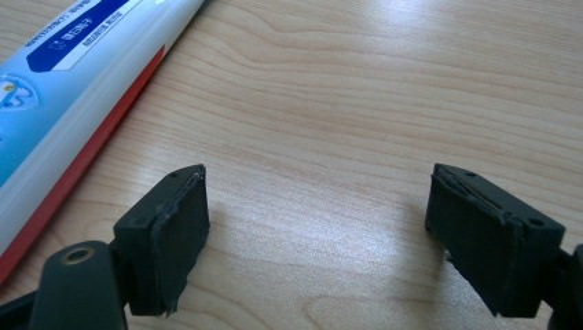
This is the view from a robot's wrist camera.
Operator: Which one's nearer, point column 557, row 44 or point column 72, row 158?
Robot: Point column 72, row 158
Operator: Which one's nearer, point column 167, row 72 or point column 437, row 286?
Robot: Point column 437, row 286
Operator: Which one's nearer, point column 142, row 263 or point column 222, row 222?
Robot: Point column 142, row 263
